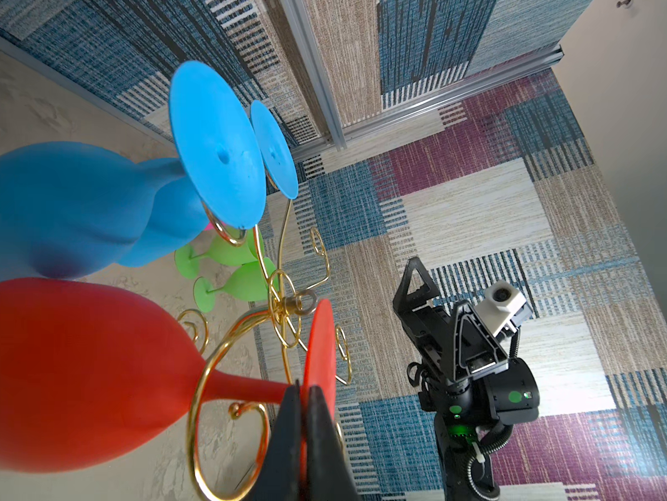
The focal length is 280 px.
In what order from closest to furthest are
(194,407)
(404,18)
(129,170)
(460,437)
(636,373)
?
(194,407), (129,170), (460,437), (404,18), (636,373)

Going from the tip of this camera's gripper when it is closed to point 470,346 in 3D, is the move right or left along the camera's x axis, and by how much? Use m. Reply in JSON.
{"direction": "right", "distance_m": 0.157}

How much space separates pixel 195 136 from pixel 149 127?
635 millimetres

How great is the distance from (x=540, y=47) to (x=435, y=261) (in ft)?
1.809

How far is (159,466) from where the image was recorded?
0.415m

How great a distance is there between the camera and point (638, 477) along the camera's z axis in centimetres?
67.8

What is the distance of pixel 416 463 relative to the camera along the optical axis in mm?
755

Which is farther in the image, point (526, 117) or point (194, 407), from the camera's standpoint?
point (526, 117)

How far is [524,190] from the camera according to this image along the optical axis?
749 mm

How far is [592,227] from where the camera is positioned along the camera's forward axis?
2.338 ft

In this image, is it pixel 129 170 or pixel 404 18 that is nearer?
pixel 129 170

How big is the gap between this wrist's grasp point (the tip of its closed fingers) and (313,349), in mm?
17

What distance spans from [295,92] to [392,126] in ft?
1.069

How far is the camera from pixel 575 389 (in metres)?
0.701

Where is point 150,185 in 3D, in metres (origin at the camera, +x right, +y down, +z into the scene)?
(-0.099, -0.033, 0.140)

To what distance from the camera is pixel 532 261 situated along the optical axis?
0.731 metres

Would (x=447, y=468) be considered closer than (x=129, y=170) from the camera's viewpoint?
No

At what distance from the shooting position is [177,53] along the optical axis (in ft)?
1.493

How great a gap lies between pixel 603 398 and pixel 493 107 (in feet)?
2.249

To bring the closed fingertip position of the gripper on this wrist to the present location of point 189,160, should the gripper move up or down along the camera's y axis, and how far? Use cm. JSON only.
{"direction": "up", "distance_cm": 8.1}

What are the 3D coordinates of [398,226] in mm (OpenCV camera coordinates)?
(175, -64, 804)

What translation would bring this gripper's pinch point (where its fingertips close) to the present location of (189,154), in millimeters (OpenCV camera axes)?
(-47, -84, 10)

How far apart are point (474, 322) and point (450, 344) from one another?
37 mm

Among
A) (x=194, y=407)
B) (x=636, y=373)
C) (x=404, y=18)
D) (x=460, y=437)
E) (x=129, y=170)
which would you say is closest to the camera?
(x=194, y=407)

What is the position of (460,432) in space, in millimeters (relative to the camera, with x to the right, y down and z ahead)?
(166, 225, 398)

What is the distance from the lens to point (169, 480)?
427 mm

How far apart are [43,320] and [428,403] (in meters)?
0.444
